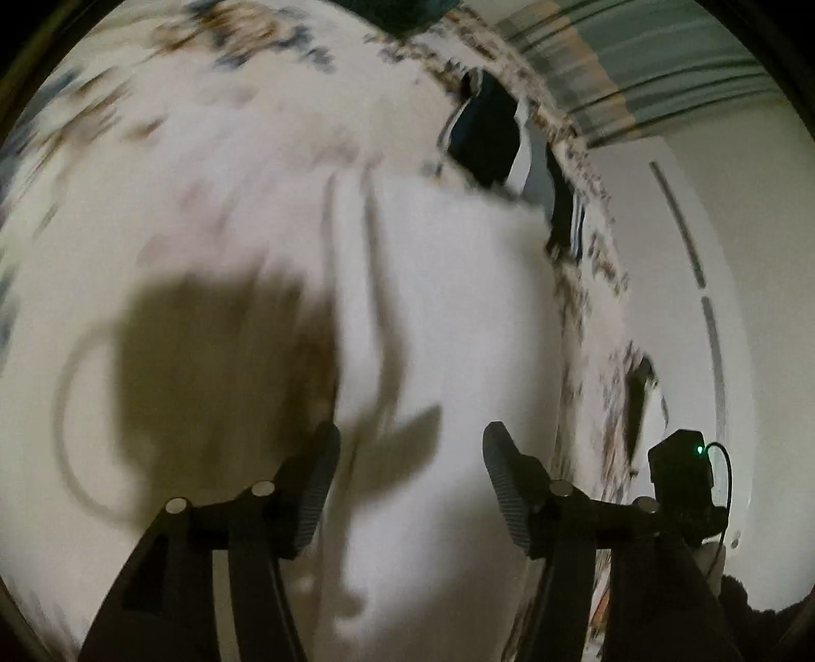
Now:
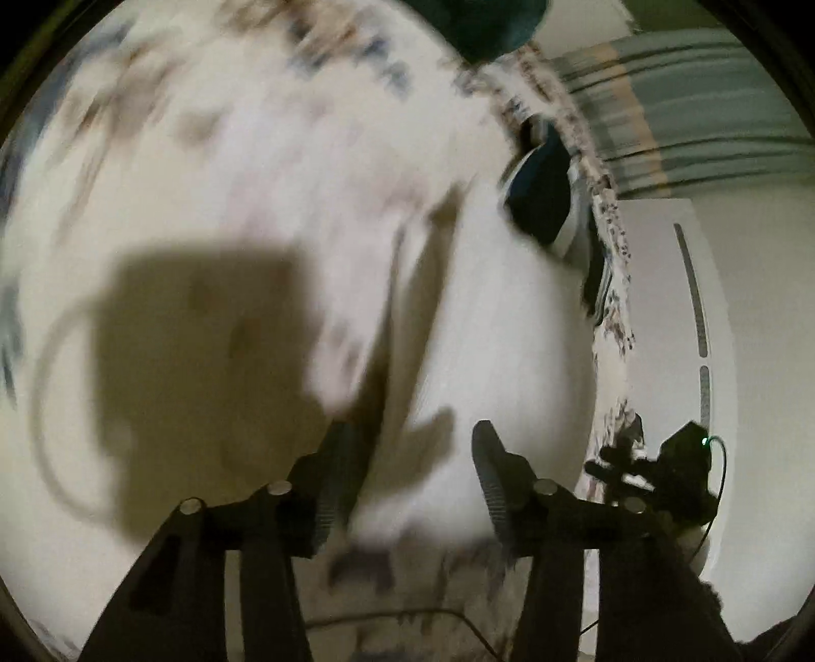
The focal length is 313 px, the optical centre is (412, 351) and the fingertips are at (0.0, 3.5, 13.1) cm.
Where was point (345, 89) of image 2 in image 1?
[270, 75]
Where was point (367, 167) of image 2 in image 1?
[297, 134]
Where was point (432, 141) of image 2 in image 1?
[363, 103]
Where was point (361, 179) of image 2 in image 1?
[292, 145]
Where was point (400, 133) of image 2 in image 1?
[327, 102]
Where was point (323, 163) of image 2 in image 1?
[255, 138]
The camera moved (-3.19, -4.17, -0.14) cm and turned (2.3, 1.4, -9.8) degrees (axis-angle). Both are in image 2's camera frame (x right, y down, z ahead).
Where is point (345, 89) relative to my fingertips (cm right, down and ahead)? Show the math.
In image 1: (270, 75)
Lens distortion: too large to triangulate
Depth by eye ~ 17.5 cm
Right of the camera ~ -5.2 cm
Down from the camera ~ -20.4 cm
From the fingertips = (right, down, depth) - fingertips = (-5.2, -20.4, 17.5) - (0.0, 3.5, 13.1) = (-5.2, -23.9, 4.4) cm
Between the fingers? no
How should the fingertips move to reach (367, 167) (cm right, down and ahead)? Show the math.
In image 1: (297, 134)
Lens distortion: too large to triangulate
Depth by eye ~ 19.0 cm
Right of the camera ~ -3.1 cm
Down from the camera ~ -12.9 cm
From the fingertips = (right, down, depth) - fingertips = (-3.1, -12.9, 19.0) - (0.0, 3.5, 13.1) = (-3.1, -16.4, 5.9) cm
Between the fingers? no
